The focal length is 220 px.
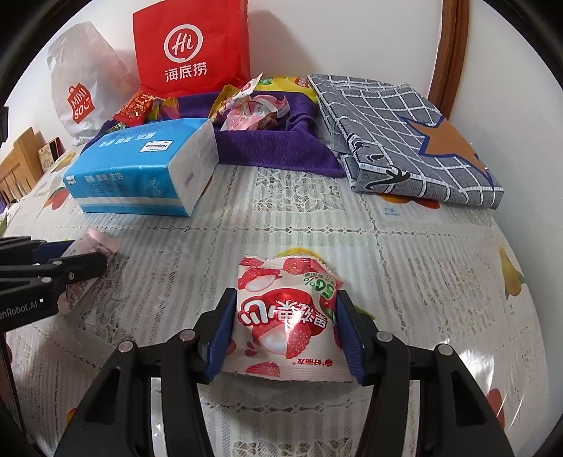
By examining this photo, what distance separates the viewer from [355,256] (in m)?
0.148

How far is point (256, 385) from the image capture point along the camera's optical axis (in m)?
0.091

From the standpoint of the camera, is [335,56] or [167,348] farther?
[335,56]

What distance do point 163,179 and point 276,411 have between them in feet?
0.515

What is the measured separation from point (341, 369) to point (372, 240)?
0.102m

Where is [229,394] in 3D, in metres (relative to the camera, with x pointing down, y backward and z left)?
(0.079, -0.087, 0.029)

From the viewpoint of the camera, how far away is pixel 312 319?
93 mm

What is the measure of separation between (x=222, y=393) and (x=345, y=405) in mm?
64

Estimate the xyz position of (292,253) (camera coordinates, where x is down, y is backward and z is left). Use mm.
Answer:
(10, -147, -5)

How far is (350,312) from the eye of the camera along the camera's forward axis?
91mm

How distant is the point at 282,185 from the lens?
194 mm

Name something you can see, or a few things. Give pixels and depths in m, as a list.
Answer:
- purple towel (274,155): 0.202 m

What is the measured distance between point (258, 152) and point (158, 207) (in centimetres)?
10.9

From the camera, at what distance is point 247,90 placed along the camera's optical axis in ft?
0.648

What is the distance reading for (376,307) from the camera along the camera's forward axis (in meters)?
0.123

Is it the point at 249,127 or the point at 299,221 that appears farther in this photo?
the point at 249,127

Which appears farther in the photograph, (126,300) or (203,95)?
(203,95)

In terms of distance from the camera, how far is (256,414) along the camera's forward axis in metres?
0.081
